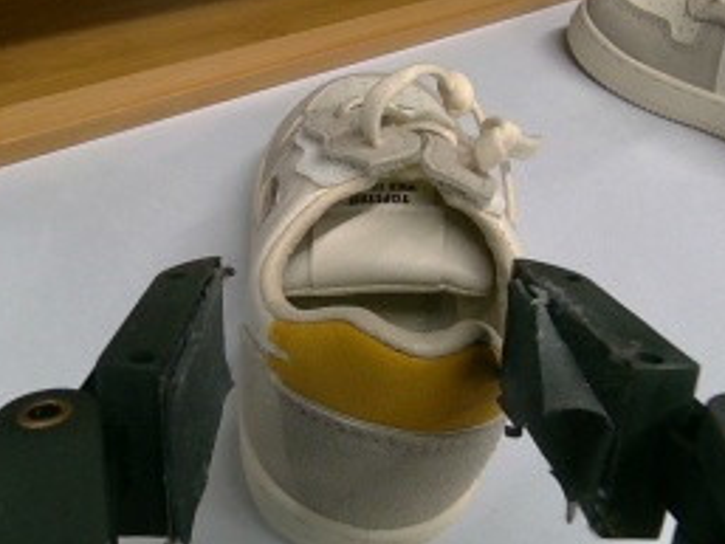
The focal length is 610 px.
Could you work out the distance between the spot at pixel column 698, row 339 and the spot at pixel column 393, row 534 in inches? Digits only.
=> 5.9
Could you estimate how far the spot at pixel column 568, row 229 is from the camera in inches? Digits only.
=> 9.5
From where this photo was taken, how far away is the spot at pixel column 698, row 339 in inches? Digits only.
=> 8.5
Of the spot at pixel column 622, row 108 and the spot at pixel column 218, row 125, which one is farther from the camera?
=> spot at pixel column 622, row 108
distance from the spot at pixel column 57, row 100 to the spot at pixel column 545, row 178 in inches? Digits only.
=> 7.6
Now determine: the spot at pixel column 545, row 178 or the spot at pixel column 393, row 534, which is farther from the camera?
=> spot at pixel column 545, row 178
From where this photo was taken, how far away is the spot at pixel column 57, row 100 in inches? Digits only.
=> 8.7
